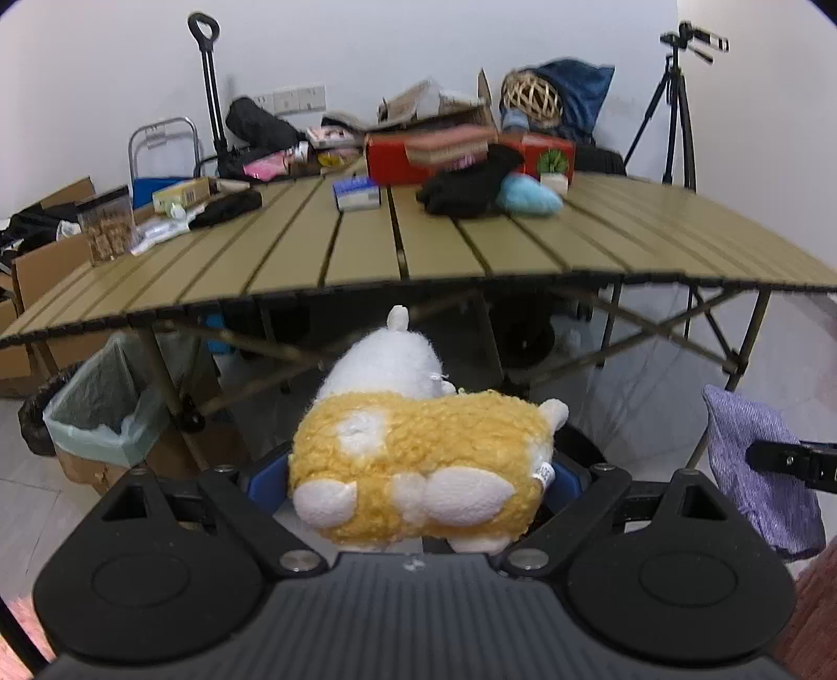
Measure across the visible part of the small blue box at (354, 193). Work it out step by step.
Real size ≈ 5.5 cm
Opposite edges: (333, 196), (380, 191)
Size in pixels = sqrt((380 - 333)^2 + (196 - 191)^2) = 47 px
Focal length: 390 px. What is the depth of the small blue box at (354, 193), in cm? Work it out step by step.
Depth = focal length * real size / size in pixels = 390 * 5.5 / 47 = 45.6 cm
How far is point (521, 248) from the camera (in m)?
0.307
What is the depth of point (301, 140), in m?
0.900
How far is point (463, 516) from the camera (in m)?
0.099
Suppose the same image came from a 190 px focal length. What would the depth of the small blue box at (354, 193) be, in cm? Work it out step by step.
Depth = focal length * real size / size in pixels = 190 * 5.5 / 47 = 22.2 cm
